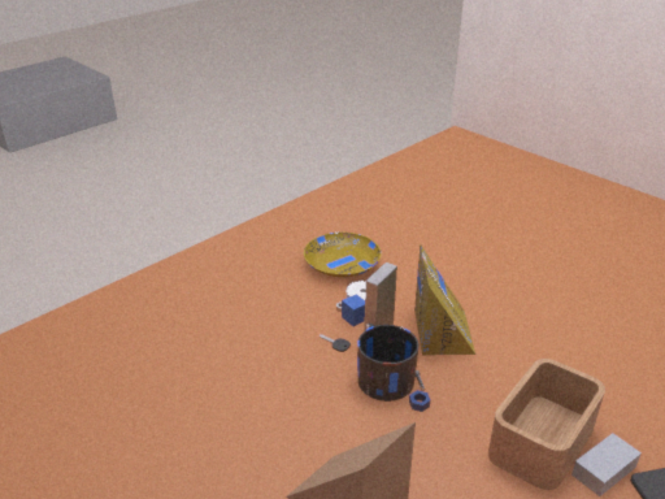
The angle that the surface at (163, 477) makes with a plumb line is 90 degrees.
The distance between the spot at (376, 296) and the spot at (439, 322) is 0.100 metres.
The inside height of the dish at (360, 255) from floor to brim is 0.017 metres.
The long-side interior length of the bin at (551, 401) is 0.133 metres.
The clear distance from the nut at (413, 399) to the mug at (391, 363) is 0.010 metres.
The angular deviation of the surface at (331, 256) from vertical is 90 degrees.
